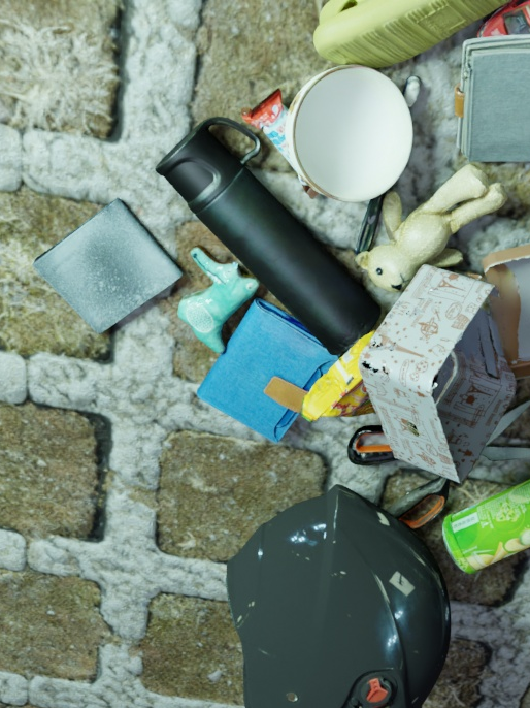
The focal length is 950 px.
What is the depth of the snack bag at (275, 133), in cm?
85.8
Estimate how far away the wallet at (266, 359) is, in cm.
98.0
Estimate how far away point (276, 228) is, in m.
0.852
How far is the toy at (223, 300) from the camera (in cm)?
94.0
